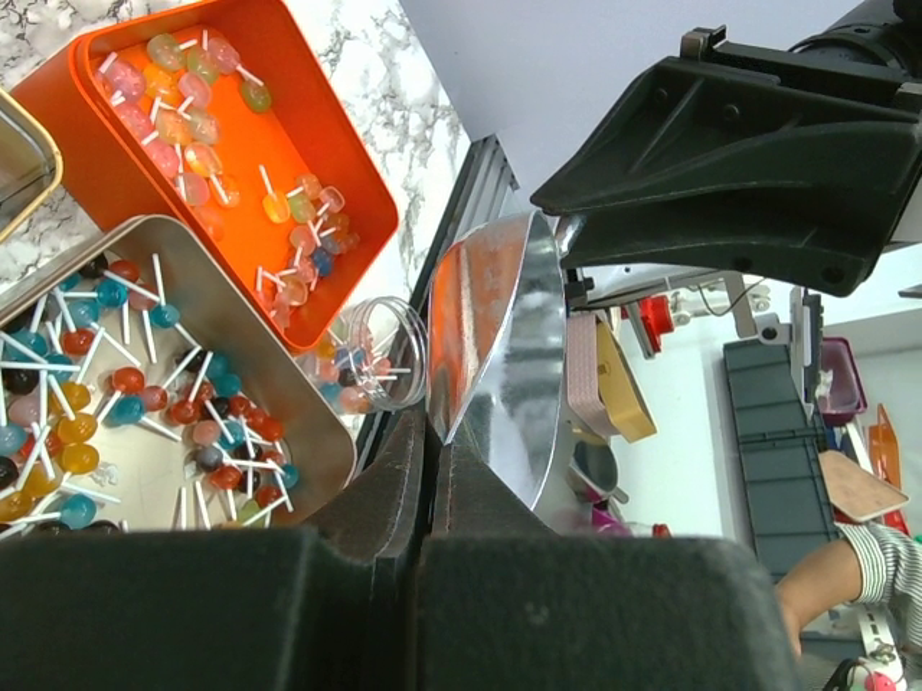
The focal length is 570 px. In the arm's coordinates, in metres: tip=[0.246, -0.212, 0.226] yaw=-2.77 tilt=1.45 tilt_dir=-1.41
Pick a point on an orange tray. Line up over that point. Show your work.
Orange tray: at (306, 133)
Going straight down, the gripper lands at: (49, 499)
Offset right in the picture ≈ 0.090 m
Offset up in the picture ≈ 0.291 m
Picture right, in the arm's axes = (cos(yaw), sin(yaw)) = (cos(-2.77), sin(-2.77)) = (-0.932, -0.363)
Picture up, in the arm's axes = (-sin(yaw), cos(yaw)) = (0.363, -0.932)
Move = offset right × picture right + offset up × picture up = 0.090 × (-0.932, -0.363) + 0.291 × (0.363, -0.932) = (0.022, -0.304) m
Goal = tip + move = (0.246, -0.212) + (0.022, -0.304) = (0.268, -0.516) m
Distance to move = √(0.022² + (-0.304)²) = 0.305 m
Lined up before the move (within 0.02 m)? 0.305 ≥ 0.02, so no
